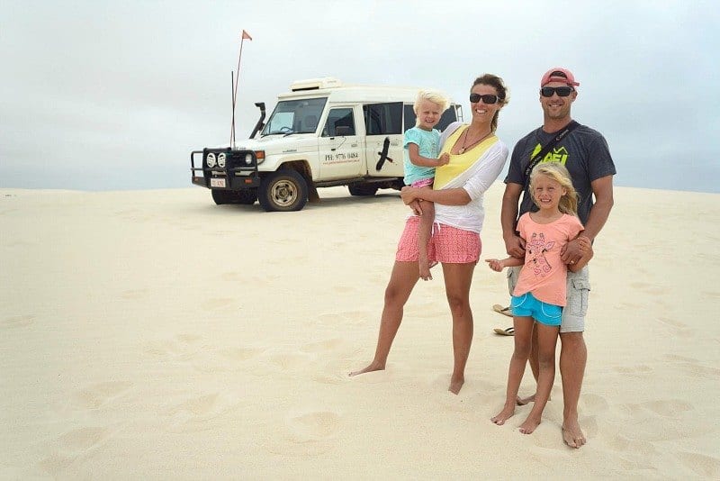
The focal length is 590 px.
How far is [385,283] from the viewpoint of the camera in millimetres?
6316

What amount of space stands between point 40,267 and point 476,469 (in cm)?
609

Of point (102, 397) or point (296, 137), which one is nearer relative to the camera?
point (102, 397)

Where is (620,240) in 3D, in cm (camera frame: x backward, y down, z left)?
(-931, 1, -410)

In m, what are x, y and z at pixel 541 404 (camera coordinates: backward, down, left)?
(-3.21, 0.89, -0.98)

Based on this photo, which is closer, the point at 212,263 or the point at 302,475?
the point at 302,475

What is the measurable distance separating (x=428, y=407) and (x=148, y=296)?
343 centimetres

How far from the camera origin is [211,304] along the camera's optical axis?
18.0 feet

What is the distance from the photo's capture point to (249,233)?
30.0 ft

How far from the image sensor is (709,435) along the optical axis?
3.27 meters

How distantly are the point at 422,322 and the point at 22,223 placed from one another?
27.4ft

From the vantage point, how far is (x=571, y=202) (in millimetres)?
2996

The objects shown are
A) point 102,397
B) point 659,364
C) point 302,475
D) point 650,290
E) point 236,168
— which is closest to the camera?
point 302,475

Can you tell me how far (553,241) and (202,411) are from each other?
2.16m

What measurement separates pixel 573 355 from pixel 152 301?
3.99m

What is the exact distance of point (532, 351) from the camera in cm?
346

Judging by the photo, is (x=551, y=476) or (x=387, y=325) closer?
(x=551, y=476)

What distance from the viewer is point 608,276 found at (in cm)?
698

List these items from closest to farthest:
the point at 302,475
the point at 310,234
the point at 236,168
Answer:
1. the point at 302,475
2. the point at 310,234
3. the point at 236,168

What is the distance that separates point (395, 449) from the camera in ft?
9.84

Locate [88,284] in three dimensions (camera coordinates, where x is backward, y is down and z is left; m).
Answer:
(-6.26, 0.46, 2.87)

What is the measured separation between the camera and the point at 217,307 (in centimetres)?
540

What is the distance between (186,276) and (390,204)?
7.30 m
